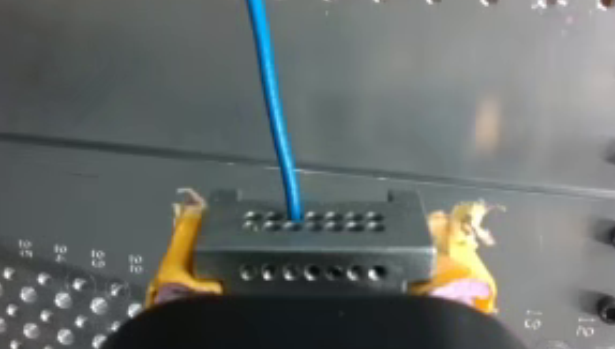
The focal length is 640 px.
what is distance of the dark grey connector located at <309, 238> to the camera
a: 115 millimeters b: 234 millimeters
Answer: a
Depth of the point at <211, 208> from the viewer?
a: 126 millimeters b: 88 millimeters
Answer: a
please estimate depth for the point at <5, 5>
a: 455 millimeters b: 291 millimeters
Answer: b
How far away from the viewer does the point at <153, 324> sit?
a: 22 millimeters b: 53 millimeters c: 34 millimeters d: 82 millimeters
Answer: d
I want the depth gap: how far behind the point at <200, 317> is the point at <37, 161>?
a: 223 millimeters b: 149 millimeters c: 333 millimeters
Answer: a
Along the viewing direction, how far away is the point at <118, 157>?
a: 294 millimeters b: 548 millimeters
Answer: a
Tell me the distance from the viewpoint to the point at <380, 277>.
a: 114 millimeters b: 55 millimeters
Answer: a
